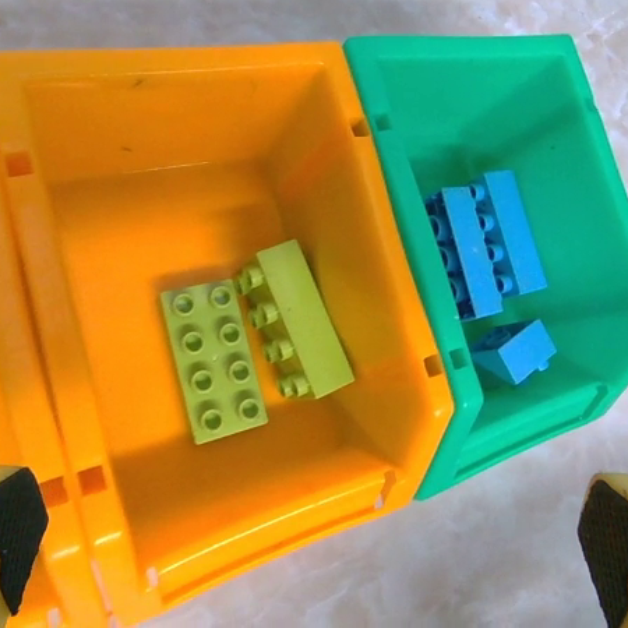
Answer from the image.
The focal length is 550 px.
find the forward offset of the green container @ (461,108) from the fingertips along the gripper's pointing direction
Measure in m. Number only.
0.213
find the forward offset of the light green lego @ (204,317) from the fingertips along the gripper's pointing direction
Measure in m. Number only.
0.133
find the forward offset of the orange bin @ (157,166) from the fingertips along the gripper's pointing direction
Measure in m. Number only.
0.172
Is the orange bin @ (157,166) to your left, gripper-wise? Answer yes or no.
Yes.
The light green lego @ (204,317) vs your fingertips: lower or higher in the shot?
Higher.
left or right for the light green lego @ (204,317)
left
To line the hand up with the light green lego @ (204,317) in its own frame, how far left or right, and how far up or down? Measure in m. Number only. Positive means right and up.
(-0.044, -0.036)
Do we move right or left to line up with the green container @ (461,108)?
right
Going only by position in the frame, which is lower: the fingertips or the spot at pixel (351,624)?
The spot at pixel (351,624).
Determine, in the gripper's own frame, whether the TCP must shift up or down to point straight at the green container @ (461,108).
up
